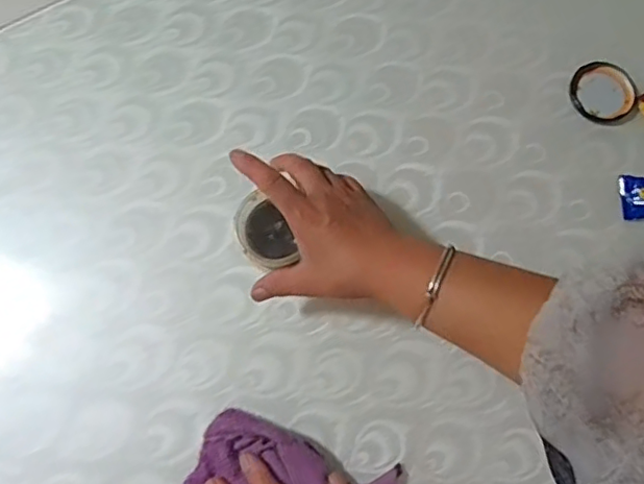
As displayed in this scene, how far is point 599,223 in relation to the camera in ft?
1.814

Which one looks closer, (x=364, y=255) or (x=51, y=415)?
(x=364, y=255)

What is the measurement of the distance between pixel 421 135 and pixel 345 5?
16.9 centimetres

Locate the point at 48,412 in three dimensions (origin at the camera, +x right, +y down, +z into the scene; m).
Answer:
(-0.230, 0.141, 0.570)

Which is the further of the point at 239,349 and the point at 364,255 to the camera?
the point at 239,349

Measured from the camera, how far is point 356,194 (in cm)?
50.4

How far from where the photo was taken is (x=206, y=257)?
584mm

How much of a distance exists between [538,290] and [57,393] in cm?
41.9

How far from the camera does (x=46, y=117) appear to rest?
24.49 inches

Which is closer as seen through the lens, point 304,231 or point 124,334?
point 304,231

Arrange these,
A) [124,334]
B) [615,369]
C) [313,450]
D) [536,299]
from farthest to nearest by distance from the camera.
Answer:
[124,334]
[313,450]
[536,299]
[615,369]

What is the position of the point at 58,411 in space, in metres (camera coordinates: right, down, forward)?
(-0.221, 0.140, 0.569)

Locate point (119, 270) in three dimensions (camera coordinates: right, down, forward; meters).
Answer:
(-0.182, 0.022, 0.586)

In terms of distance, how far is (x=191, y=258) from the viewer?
58.6 centimetres

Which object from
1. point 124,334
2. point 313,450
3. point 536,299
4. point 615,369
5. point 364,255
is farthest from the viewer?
point 124,334

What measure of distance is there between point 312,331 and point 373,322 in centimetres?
5.5

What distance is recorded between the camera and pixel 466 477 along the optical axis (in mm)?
523

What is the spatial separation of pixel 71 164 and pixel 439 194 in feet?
1.164

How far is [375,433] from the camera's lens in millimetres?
532

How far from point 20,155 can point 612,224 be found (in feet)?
1.868

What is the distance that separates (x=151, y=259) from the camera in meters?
0.587

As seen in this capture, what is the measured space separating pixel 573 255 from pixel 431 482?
0.765ft

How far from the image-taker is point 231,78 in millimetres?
616
